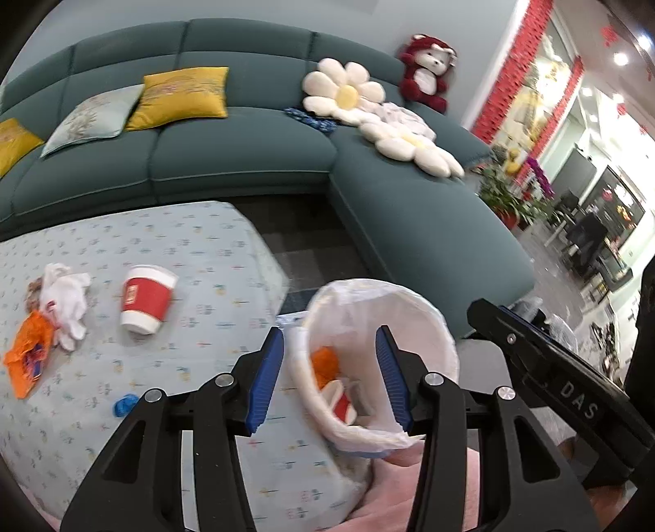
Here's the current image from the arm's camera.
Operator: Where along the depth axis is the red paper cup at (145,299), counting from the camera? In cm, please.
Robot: 25.8 cm
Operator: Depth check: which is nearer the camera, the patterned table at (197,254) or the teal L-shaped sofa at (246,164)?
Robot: the patterned table
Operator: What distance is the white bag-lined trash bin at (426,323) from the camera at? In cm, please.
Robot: 39.9 cm
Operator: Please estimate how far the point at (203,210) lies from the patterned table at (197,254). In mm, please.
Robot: 116 mm
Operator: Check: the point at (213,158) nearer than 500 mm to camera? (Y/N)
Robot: N
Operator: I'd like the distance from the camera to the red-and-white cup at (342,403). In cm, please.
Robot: 41.1 cm
